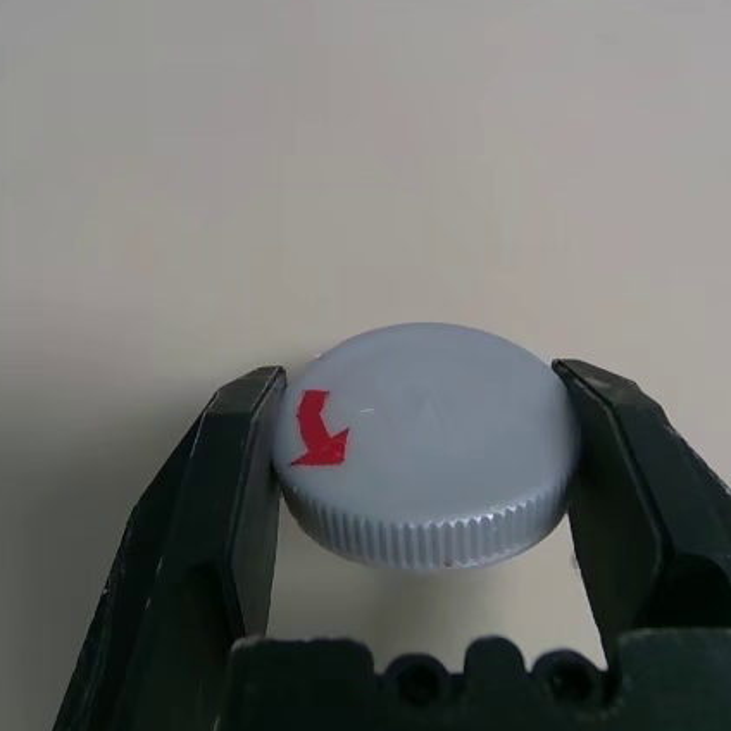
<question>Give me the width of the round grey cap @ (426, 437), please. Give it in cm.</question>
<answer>4.7 centimeters</answer>
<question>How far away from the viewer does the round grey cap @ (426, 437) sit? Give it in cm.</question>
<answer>10.3 centimeters</answer>
